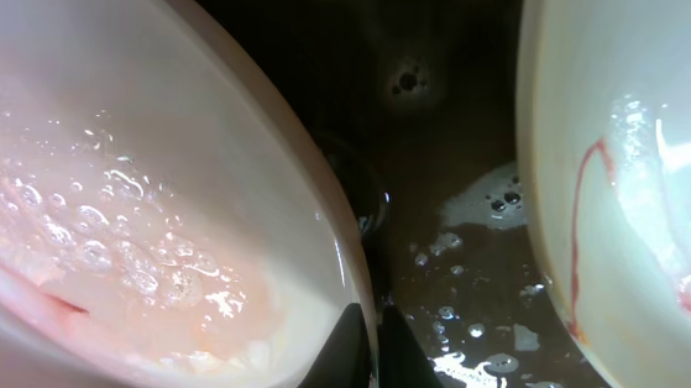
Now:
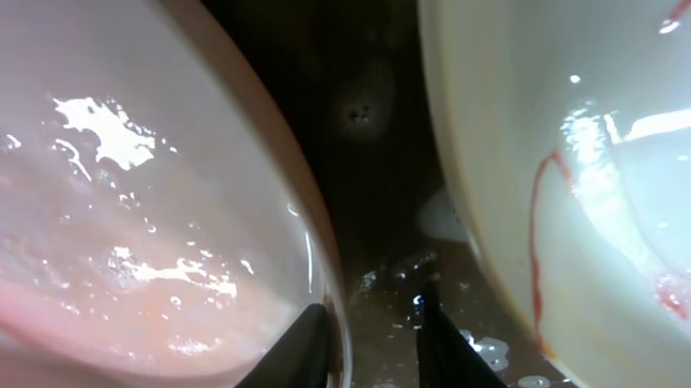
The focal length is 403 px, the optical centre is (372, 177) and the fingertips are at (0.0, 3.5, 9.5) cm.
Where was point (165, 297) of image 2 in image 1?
[188, 307]
